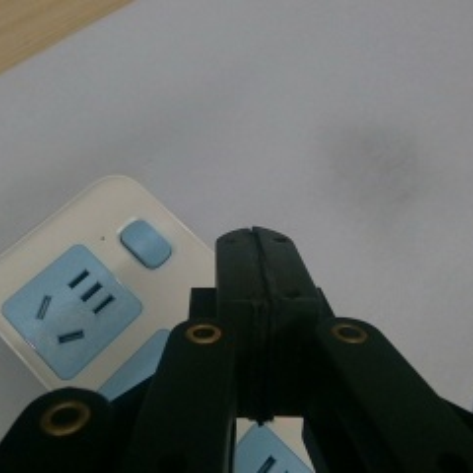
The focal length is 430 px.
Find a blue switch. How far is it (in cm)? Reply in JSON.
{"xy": [146, 243], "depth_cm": 15.2}
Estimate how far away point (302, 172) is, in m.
0.206
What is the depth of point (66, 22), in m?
0.252
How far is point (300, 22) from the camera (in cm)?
24.7
